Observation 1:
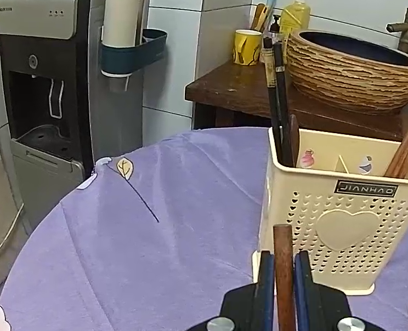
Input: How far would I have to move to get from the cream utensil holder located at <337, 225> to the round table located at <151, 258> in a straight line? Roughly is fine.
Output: 8 inches
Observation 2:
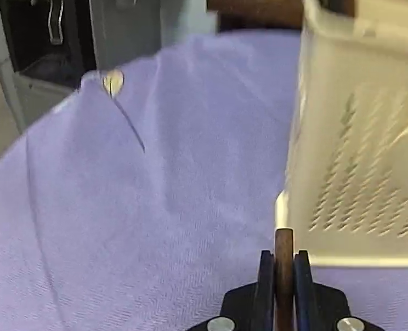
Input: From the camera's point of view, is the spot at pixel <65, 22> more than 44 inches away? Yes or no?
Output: no
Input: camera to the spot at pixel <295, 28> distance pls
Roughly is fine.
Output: 24 inches
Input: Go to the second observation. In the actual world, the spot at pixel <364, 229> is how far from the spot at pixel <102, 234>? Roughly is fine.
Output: 7 inches
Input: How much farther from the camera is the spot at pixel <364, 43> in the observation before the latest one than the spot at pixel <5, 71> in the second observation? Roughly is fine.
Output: 6 inches
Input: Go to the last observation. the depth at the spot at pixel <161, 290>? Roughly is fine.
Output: 8 inches
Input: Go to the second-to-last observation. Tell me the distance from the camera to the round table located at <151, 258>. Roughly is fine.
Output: 14 inches
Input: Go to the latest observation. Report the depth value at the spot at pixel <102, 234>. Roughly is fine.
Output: 9 inches
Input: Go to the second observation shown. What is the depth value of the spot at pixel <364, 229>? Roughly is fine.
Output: 7 inches
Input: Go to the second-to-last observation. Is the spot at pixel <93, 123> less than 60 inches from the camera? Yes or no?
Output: yes
